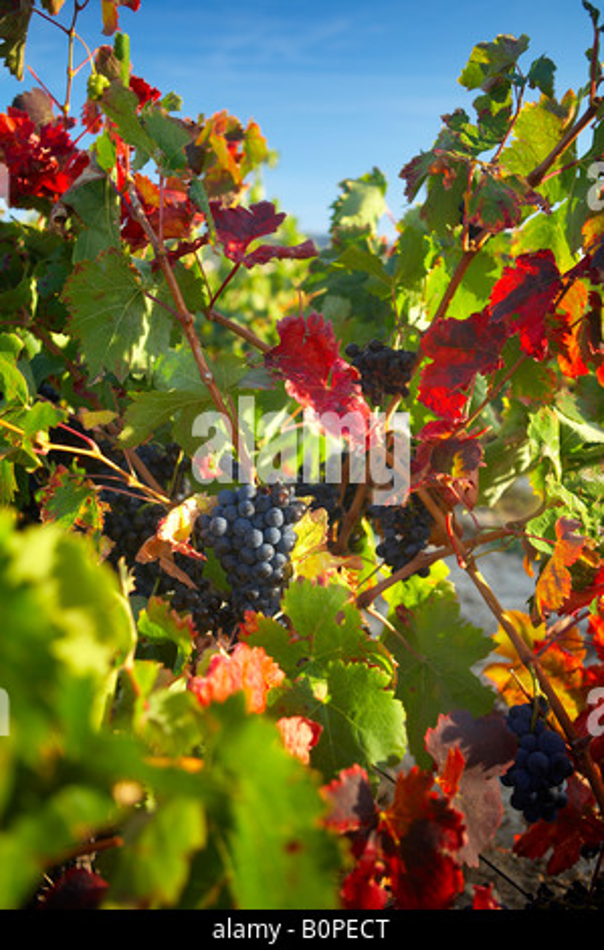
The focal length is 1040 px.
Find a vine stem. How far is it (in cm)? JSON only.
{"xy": [188, 326], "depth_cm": 87.2}
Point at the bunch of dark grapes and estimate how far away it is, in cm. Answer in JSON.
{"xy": [144, 526], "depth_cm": 98.7}
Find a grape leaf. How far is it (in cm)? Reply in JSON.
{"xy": [271, 817], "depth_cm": 44.4}
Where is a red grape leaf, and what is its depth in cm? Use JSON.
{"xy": [475, 773], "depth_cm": 74.3}
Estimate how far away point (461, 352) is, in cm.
86.7
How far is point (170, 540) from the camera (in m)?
0.846
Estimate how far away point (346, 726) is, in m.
0.770
